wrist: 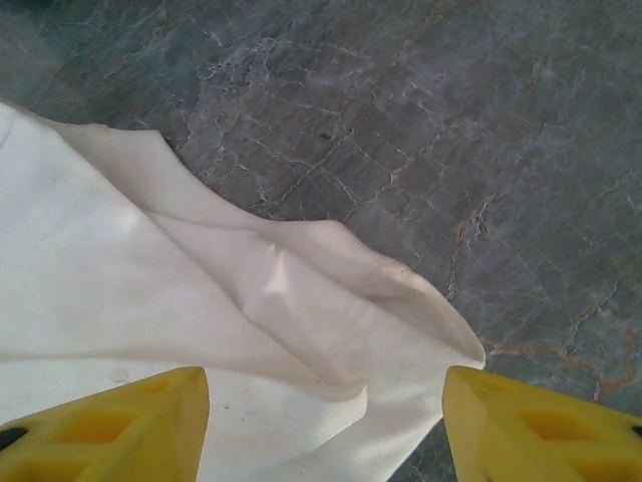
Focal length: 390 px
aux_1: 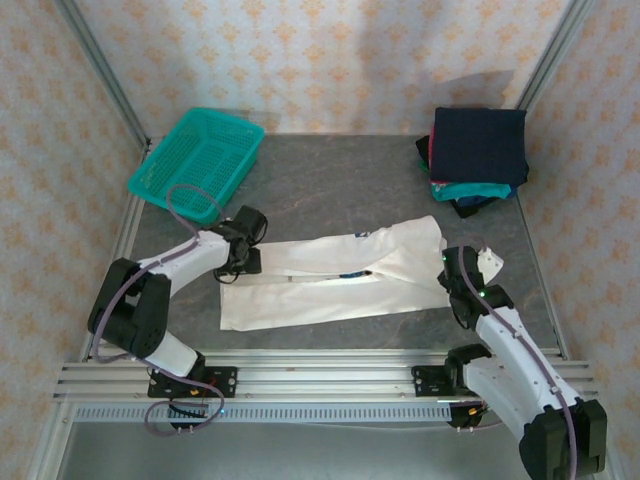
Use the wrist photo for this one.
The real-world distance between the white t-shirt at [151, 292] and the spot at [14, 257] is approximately 75mm.
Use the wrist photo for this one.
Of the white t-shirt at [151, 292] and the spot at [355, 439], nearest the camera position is the spot at [355, 439].
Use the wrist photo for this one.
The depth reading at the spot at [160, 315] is 171mm.
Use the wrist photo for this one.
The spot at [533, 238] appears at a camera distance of 167mm.
